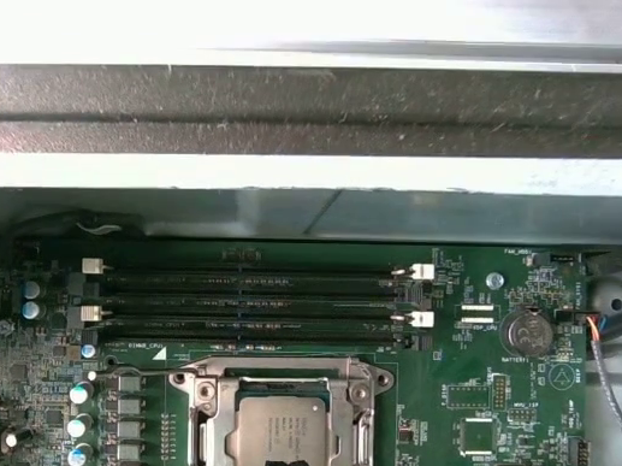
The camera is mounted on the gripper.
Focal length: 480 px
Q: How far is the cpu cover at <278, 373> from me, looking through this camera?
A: 21.8 cm
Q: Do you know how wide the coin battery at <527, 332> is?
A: 2.3 cm
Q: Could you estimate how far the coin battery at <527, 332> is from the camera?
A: 21.6 cm
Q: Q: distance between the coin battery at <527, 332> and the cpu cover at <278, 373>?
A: 11.5 cm
